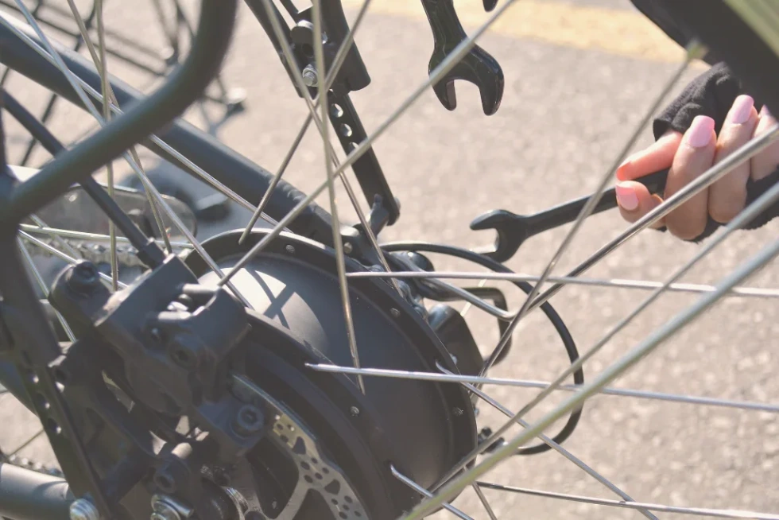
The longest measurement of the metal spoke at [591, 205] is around 6.5 inches.
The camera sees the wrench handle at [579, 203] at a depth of 27.6 inches.
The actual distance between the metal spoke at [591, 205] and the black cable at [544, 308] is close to 6.1 inches.
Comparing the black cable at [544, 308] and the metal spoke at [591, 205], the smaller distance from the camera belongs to the metal spoke.
